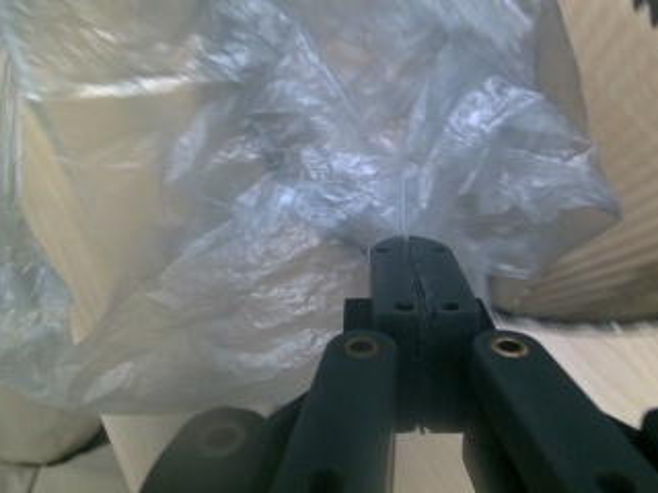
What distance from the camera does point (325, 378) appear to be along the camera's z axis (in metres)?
0.067

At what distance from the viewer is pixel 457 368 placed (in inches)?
3.22

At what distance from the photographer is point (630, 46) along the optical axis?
39.5 centimetres

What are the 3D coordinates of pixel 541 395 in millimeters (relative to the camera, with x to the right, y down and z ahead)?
(29, 21, 59)

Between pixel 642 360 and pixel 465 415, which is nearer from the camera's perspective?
pixel 465 415

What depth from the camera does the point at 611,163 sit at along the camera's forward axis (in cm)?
36.9

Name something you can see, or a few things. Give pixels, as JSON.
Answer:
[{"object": "crumpled film", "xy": [270, 206]}]

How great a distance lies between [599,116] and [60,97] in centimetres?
43.4

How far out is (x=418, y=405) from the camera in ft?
0.273

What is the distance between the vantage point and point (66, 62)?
33.2 cm

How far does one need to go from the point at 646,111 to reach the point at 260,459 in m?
0.462

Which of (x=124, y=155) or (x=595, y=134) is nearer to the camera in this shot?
(x=124, y=155)

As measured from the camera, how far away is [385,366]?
6.9cm

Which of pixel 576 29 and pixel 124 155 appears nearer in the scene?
pixel 124 155

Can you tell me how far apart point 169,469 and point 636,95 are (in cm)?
47.4

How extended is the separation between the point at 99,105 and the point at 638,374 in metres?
0.446

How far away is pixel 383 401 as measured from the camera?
6.1 centimetres

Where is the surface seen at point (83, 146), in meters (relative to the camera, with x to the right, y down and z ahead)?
(-0.170, -0.069, 0.324)
